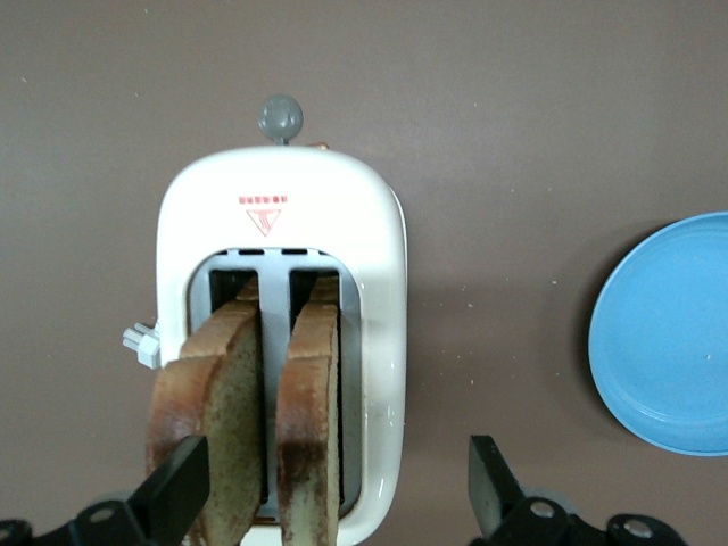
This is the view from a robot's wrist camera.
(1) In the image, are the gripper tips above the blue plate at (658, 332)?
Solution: no
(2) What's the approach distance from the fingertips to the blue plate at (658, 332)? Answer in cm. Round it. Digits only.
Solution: 20
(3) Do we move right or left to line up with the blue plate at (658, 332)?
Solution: right
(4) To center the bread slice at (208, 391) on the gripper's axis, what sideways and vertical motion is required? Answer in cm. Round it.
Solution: left by 5, up by 2
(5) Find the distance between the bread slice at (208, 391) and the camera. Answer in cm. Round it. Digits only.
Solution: 16
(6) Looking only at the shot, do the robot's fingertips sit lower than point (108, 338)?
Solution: yes
